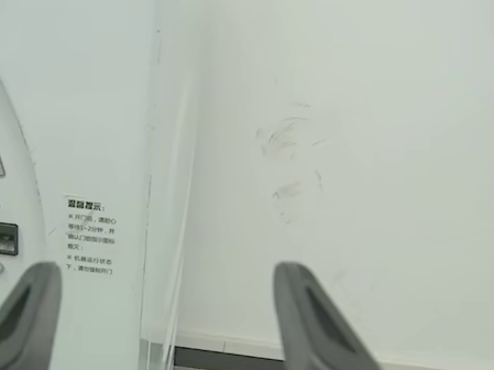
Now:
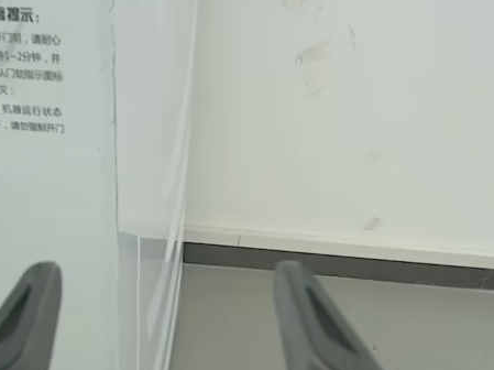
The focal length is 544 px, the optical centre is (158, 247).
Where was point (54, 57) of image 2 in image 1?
[110, 230]
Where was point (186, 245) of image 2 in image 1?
[178, 348]
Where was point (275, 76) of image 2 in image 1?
[257, 208]
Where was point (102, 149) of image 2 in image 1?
[135, 285]
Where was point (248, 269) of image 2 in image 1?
out of view
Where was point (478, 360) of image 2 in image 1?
out of view
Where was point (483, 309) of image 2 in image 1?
out of view
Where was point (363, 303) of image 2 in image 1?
out of view
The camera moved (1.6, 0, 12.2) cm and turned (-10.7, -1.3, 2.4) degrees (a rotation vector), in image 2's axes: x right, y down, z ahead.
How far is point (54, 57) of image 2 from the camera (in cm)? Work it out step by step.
Match in image 1: (110, 230)
Lens distortion: small
With the camera's turn undone = (110, 230) rotated by (10.7, 1.3, -2.4) degrees = (119, 128)
Disparity in y = 128 - 57 = 71 px
Pixels from centre = 128 - 247 = -119 px
Depth = (focal length × move down - pixels from centre × move ahead) / disparity = (544 × 0 - (-119) × 12.2) / 71 = (0 - (-1451.8)) / 71 = 1451.8 / 71 = 20.4 cm
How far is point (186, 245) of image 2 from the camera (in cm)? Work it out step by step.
Match in image 1: (178, 348)
Lens distortion: small
With the camera's turn undone = (178, 348) rotated by (10.7, 1.3, -2.4) degrees = (192, 244)
Disparity in x = 192 - 186 = 6 px, too small to triangulate
Depth by eye ≈ 94.3 cm
